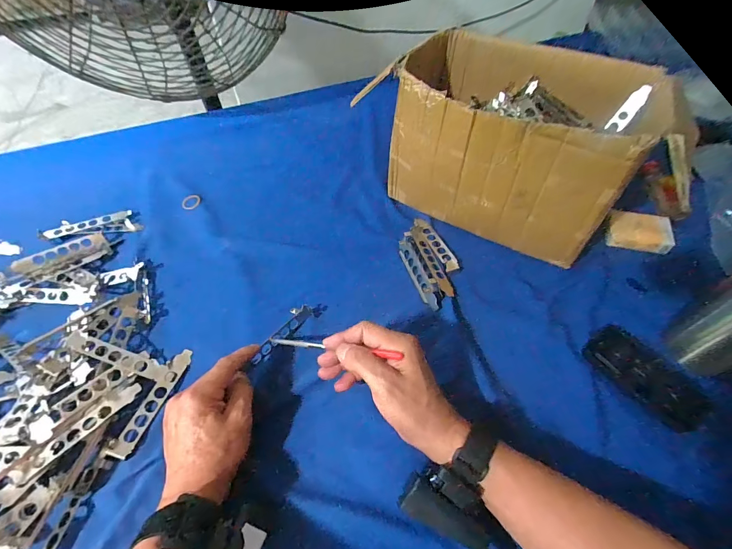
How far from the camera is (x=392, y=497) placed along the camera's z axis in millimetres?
320

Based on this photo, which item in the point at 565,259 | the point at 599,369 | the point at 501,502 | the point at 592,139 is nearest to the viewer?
the point at 501,502

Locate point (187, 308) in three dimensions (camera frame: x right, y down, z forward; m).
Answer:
(-0.237, 0.045, 0.467)

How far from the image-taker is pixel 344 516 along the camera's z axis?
0.318 m

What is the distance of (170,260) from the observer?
51.7 centimetres

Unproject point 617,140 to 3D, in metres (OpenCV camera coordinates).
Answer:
(0.243, -0.129, 0.340)

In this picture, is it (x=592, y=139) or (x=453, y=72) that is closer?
(x=592, y=139)

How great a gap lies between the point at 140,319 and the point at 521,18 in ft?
4.586

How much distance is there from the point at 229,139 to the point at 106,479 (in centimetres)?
61.6

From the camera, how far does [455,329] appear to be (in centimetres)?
41.6

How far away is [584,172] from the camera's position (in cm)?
37.8

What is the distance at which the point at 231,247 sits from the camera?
536mm

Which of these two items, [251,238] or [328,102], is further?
[328,102]

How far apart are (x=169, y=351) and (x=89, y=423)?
3.90 inches

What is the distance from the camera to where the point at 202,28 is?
0.643m

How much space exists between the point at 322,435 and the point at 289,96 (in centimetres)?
77.5

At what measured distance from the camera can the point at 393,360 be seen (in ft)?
1.027

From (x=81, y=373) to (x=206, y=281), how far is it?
172 millimetres

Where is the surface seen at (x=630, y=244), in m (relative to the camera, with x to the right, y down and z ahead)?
(0.372, -0.042, 0.496)

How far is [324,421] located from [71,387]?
275 mm

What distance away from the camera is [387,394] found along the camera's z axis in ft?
0.967

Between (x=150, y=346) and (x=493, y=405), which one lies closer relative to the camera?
(x=493, y=405)

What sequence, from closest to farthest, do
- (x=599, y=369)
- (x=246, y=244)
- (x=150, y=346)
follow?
(x=599, y=369)
(x=150, y=346)
(x=246, y=244)
